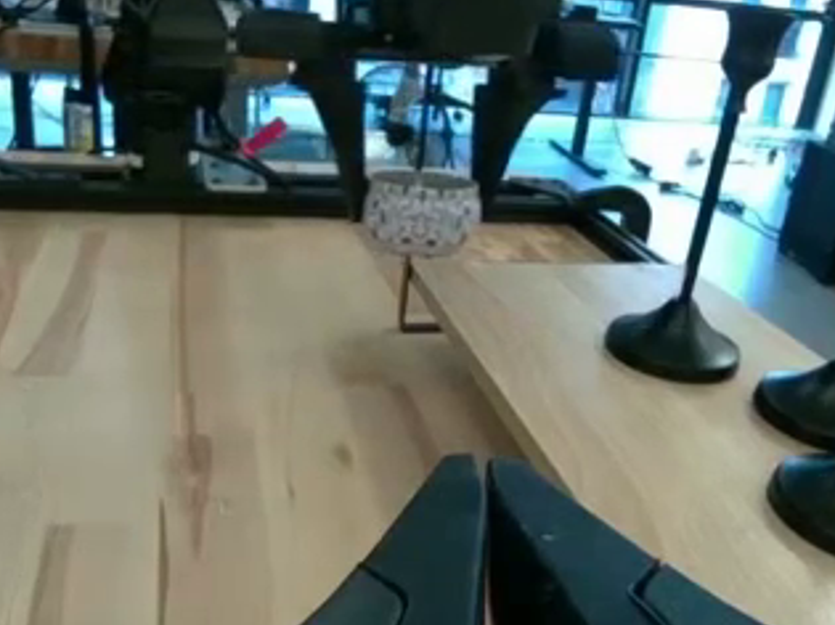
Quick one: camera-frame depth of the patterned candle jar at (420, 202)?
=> 41.8cm.
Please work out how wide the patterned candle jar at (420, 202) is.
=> 5.6cm.
